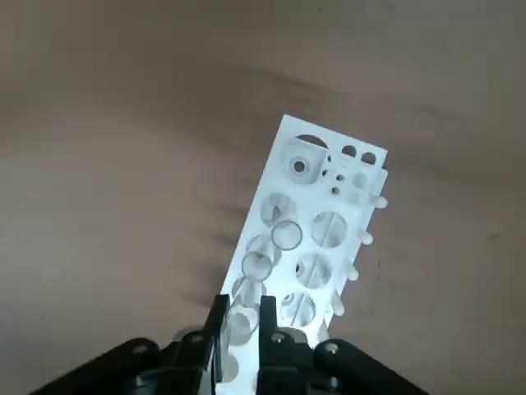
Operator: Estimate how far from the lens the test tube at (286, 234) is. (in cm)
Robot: ~18 cm
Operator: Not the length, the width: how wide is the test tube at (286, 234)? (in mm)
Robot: ~17 mm
